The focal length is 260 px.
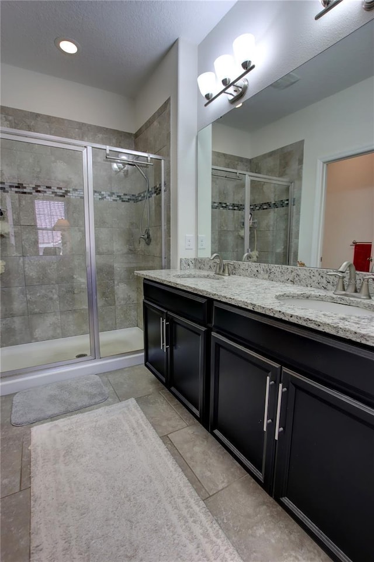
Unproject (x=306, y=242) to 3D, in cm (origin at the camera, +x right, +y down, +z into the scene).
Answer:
(69, -22, 150)

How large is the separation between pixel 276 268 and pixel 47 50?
102 inches

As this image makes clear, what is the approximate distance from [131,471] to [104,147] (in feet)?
8.04

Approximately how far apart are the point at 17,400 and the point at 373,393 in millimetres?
2132

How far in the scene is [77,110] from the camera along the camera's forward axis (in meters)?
2.71

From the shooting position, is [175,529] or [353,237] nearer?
[175,529]

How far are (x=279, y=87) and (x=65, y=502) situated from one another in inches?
95.6

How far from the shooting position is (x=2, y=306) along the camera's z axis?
2516mm

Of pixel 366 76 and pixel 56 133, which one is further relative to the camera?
pixel 56 133

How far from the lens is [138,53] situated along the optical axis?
2.22m

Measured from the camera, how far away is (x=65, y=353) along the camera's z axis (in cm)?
253

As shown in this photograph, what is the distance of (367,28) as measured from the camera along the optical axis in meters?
1.14

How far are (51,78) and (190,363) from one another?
118 inches

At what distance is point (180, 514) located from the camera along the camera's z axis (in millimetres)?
1075

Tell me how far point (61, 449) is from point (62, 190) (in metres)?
2.25

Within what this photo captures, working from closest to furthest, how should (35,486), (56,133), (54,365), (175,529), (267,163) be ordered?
(175,529)
(35,486)
(267,163)
(54,365)
(56,133)

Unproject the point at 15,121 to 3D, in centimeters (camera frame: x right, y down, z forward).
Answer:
(-162, -151, 247)

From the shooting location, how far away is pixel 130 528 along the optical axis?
3.36 feet

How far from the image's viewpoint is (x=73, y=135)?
270cm

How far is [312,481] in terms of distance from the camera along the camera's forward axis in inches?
34.9

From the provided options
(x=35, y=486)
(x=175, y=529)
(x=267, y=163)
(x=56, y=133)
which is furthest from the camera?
(x=56, y=133)

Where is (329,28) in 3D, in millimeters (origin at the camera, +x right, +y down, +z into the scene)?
(700, -1237, 1282)
